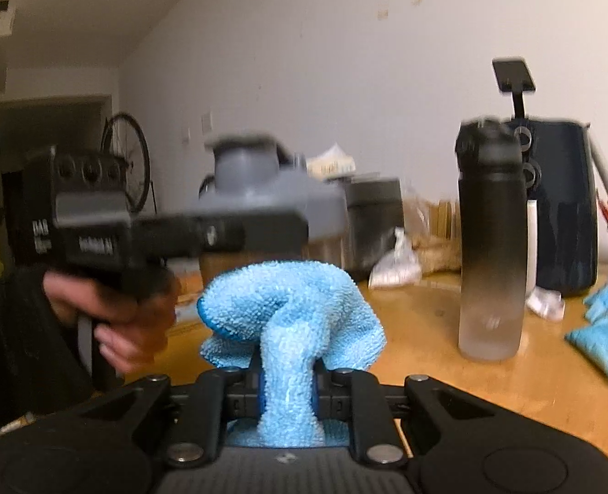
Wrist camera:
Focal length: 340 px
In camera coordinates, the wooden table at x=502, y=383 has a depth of 26.0 centimeters.
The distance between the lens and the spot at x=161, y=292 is 21.6 centimeters.
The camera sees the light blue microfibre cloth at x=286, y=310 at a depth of 10.8 centimeters.
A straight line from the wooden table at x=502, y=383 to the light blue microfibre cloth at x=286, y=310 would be 26.7 centimeters long.
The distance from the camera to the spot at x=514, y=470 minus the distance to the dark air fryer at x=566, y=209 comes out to -37.8 centimeters.
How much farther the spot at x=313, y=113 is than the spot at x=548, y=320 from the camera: 86.7 centimeters.
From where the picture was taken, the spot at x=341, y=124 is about 116.7 centimeters away.
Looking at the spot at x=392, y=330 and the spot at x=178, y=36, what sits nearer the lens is the spot at x=392, y=330.
